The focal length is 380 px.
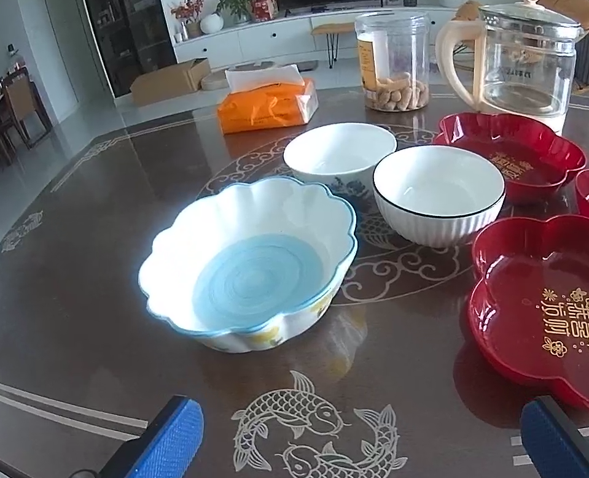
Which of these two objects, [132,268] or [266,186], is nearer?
[266,186]

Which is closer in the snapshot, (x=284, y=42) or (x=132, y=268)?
(x=132, y=268)

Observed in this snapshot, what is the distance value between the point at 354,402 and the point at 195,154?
465 mm

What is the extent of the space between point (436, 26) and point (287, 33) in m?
1.115

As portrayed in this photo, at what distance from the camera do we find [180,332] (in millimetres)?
234

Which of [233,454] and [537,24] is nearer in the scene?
[233,454]

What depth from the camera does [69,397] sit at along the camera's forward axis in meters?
0.277

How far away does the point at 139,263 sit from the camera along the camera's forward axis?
0.393 metres

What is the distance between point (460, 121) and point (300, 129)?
0.780 ft

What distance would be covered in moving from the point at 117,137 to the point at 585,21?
2.279 m

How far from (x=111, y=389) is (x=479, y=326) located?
295 millimetres

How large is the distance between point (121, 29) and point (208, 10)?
2.831ft

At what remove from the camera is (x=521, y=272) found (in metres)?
0.264

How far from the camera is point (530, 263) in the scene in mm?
268

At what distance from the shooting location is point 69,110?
3.803 meters

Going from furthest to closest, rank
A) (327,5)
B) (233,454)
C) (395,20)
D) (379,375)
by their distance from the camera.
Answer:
1. (327,5)
2. (395,20)
3. (379,375)
4. (233,454)

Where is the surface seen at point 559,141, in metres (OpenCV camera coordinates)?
(0.308, -0.130, 0.362)

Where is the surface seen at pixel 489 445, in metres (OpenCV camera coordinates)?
(0.115, 0.124, 0.182)

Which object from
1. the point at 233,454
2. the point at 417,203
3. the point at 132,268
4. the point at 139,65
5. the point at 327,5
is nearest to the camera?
the point at 233,454

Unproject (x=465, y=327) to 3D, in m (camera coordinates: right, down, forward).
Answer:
(0.124, 0.064, 0.249)

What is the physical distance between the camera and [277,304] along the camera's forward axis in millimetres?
292

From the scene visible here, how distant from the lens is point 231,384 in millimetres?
258

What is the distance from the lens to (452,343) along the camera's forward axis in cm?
24.3
